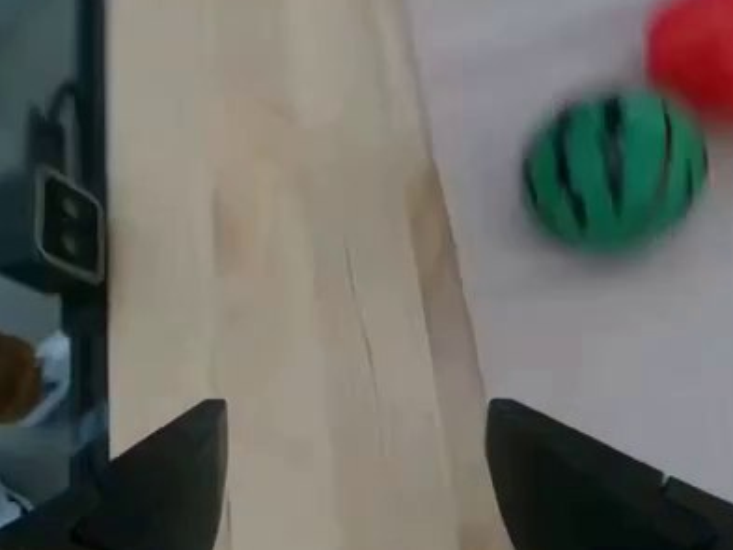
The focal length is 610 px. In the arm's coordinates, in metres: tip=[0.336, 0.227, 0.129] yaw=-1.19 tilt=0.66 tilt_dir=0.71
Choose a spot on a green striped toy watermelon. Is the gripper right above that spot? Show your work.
Green striped toy watermelon: at (618, 153)
Where the gripper would land: (423, 453)
Error right in the image ≈ 0.073 m
Error up in the image ≈ 0.093 m
Image right, in the arm's axes = (cos(yaw), sin(yaw)) = (cos(-1.19), sin(-1.19)) = (0.372, -0.928)
Image up, in the arm's axes = (-sin(yaw), cos(yaw)) = (0.928, 0.372)
Move = error right × image right + error up × image up = 0.073 × (0.372, -0.928) + 0.093 × (0.928, 0.372) = (0.113, -0.033) m
Goal = tip + move = (0.336, 0.227) + (0.113, -0.033) = (0.449, 0.194) m
Distance to move = √(0.113² + (-0.033)²) = 0.118 m
Lined up (within 0.02 m)? 0.118 ≥ 0.02, so no
